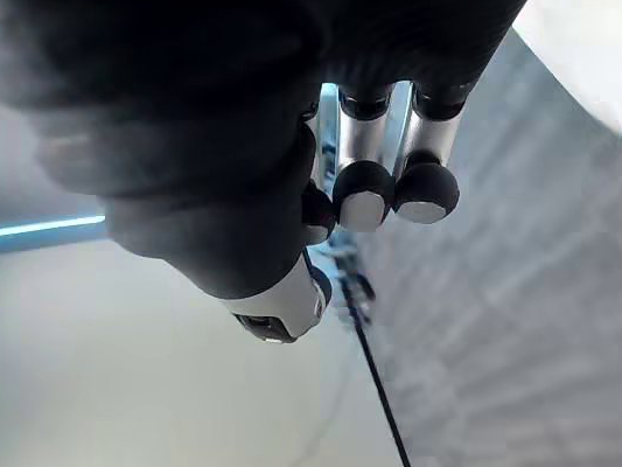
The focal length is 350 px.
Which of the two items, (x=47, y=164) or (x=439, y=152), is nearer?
(x=47, y=164)

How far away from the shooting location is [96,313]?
1635 mm

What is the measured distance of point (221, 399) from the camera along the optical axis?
1527mm

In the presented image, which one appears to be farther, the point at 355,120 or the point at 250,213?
the point at 355,120

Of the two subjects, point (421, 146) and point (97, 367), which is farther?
point (97, 367)

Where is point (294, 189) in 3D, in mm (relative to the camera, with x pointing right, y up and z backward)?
(-4, 11, -94)

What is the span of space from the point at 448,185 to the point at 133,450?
1700mm

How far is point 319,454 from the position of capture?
147.8 centimetres

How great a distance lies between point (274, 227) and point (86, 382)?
177.6 centimetres

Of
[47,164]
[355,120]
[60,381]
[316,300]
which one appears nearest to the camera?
[47,164]

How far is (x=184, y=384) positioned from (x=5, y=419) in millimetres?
677

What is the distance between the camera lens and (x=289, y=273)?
17.5 cm

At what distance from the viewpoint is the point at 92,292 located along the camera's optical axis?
1.690m

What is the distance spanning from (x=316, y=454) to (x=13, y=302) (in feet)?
5.013

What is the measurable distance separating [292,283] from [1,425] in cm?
180.7

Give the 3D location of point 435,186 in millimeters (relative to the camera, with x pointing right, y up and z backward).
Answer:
(41, 16, -120)

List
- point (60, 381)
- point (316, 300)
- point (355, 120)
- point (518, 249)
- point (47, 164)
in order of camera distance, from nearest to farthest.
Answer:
point (47, 164)
point (355, 120)
point (316, 300)
point (518, 249)
point (60, 381)

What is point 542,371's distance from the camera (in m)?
0.923

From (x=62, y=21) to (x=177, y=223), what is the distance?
4.2 cm

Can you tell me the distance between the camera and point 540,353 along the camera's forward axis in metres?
0.924

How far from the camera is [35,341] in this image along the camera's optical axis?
4.987 feet

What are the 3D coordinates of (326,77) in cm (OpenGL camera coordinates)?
(0.3, 2.8, -6.6)

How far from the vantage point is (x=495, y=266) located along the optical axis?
1039mm
